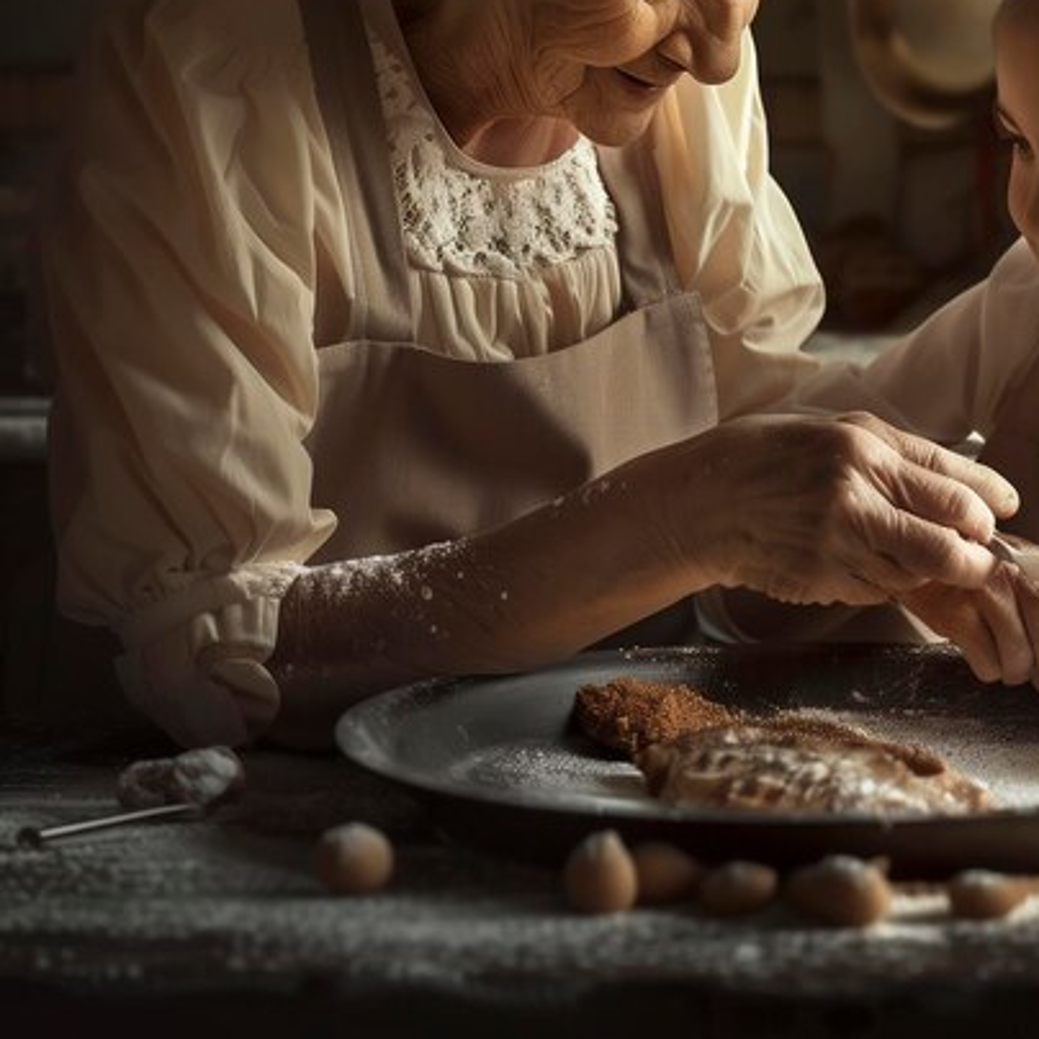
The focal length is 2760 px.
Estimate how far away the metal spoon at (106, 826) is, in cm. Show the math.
Opposite edges: (14, 840), (199, 811)
Real span across the view ≈ 9.1 cm
Span in pixels = √((199 - 14)² + (840 - 811)²) = 187 px
Distance = focal length × real span / span in pixels = 2760 × 9.1 / 187 = 134.3 cm
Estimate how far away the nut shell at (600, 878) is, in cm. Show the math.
Opposite edges: (600, 831), (600, 915)
Real span across the view ≈ 3.7 cm
Span in pixels = 915 - 831 = 84 px
Distance = focal length × real span / span in pixels = 2760 × 3.7 / 84 = 121.6 cm
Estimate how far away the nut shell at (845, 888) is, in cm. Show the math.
Opposite edges: (785, 892), (892, 892)
Real span across the view ≈ 4.6 cm
Span in pixels = 892 - 785 = 107 px
Distance = focal length × real span / span in pixels = 2760 × 4.6 / 107 = 118.7 cm
